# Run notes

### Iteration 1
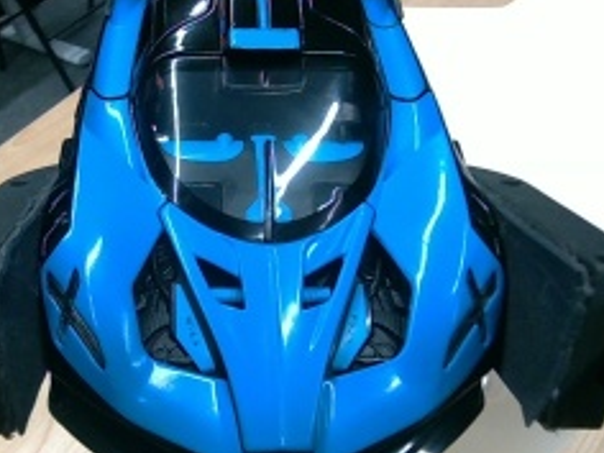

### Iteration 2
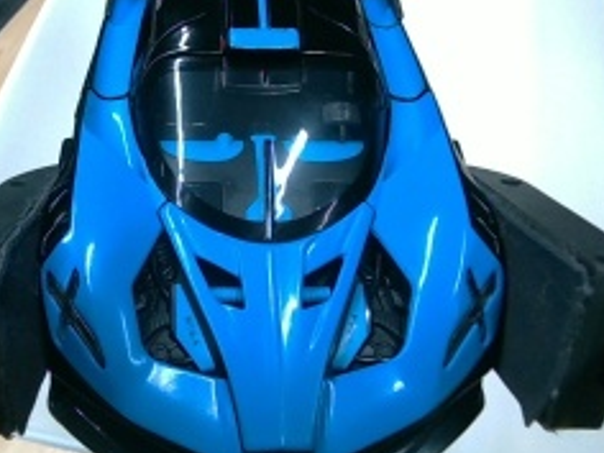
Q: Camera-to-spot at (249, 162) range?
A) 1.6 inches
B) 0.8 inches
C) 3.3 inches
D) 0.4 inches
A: C
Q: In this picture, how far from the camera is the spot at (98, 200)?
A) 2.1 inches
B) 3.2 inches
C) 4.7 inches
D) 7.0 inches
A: B
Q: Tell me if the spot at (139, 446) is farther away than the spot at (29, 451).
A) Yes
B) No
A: B
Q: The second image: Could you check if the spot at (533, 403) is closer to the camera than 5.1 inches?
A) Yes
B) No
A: A
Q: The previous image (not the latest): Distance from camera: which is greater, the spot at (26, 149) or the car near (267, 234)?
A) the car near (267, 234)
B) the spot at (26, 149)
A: B
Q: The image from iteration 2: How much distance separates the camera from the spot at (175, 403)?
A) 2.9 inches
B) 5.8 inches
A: A
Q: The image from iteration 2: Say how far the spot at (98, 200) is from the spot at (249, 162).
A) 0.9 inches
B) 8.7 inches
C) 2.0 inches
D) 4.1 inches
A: A
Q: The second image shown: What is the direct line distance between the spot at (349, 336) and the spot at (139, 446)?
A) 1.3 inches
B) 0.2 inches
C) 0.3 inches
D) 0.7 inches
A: A
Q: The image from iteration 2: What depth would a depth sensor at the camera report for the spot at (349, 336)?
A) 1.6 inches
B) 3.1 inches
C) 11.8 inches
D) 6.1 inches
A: B
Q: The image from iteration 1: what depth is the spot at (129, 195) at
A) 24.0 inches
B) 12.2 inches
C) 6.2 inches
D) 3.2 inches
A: D
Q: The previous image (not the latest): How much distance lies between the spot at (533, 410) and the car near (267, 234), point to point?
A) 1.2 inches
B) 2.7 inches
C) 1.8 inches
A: C
